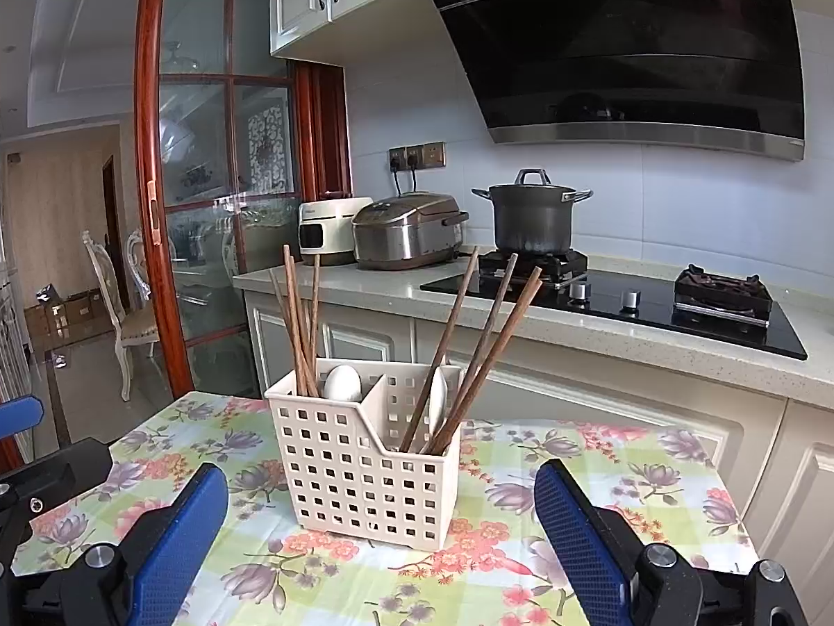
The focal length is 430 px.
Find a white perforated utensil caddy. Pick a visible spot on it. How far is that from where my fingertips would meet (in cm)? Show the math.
Where the fingertips would meet: pixel (385, 474), depth ≈ 12.9 cm
White perforated utensil caddy: pixel (350, 484), depth ≈ 34.3 cm
Forward = object depth - fingertip depth = 34.3 - 12.9 = 21.4 cm
Right of the fingertips ≈ -2.7 cm
Down from the fingertips ≈ 7.0 cm
Distance = sqrt(forward^2 + right^2 + down^2) = sqrt(21.4^2 + (-2.7)^2 + 7.0^2) = 22.7 cm
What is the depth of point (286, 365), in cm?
135.9
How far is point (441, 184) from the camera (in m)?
1.406
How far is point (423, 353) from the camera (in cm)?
91.9
